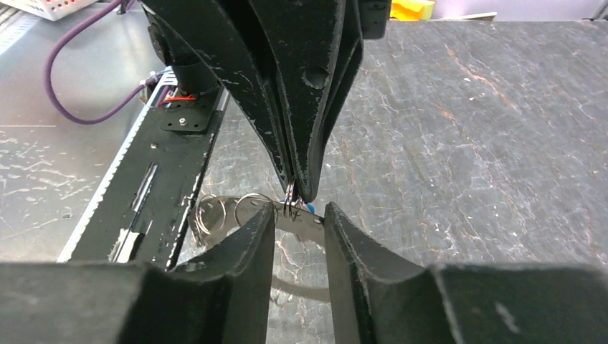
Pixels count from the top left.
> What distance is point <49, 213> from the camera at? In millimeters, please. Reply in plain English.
Point <49, 213> sits about 376 millimetres away.
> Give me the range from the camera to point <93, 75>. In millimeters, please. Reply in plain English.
It's roughly 542 millimetres from the lens.
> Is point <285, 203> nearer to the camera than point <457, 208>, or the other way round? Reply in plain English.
It looks like point <285, 203> is nearer.
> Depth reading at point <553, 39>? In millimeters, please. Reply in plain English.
Estimated at 557 millimetres.
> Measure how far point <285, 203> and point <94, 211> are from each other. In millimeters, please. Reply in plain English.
Straight line: 336 millimetres.
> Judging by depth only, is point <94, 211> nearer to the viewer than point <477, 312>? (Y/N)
N
